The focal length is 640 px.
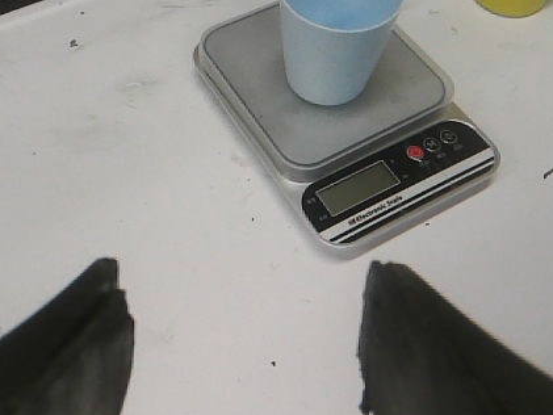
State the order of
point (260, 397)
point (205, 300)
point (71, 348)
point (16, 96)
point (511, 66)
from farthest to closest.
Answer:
point (511, 66) > point (16, 96) > point (205, 300) > point (260, 397) > point (71, 348)

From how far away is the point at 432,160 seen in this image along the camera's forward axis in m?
0.438

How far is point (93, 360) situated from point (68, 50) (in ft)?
1.478

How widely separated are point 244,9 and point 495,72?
211 millimetres

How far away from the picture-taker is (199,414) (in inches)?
14.45

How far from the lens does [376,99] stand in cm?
44.4

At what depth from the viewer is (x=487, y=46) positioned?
0.526 metres

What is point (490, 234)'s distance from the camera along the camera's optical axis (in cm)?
43.6

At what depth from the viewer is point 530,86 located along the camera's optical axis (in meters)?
0.506

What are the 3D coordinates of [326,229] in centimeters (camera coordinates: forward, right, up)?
(40.8, 3.1, -1.3)

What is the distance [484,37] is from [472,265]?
0.698 feet

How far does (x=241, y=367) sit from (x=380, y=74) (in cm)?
22.3

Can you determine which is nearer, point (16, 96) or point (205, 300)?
point (205, 300)

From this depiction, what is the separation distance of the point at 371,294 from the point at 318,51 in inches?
11.11

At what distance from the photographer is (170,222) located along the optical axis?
1.402 feet

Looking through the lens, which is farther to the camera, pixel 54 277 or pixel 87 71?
pixel 87 71

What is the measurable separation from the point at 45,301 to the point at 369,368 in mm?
318

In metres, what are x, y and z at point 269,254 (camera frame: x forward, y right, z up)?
(0.419, -0.004, -0.030)

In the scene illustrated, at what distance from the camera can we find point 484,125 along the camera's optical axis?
0.484 meters

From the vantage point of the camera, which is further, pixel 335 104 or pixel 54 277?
pixel 335 104

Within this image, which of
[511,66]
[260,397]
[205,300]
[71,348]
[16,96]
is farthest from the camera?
[511,66]

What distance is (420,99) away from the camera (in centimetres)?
44.8

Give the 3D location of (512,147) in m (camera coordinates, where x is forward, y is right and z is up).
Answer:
(0.474, 0.171, 0.044)
